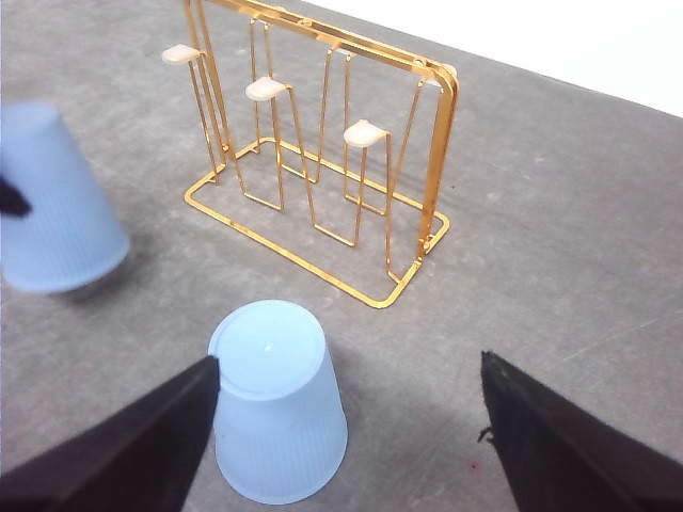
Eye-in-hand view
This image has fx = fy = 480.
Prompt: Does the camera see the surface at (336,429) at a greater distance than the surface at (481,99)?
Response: Nope.

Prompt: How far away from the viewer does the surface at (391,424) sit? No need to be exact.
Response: 13 inches.

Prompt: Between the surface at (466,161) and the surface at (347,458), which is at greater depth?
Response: The surface at (466,161).

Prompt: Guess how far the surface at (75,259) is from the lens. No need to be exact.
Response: 13 inches.

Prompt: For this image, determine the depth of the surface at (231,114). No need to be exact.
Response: 22 inches.

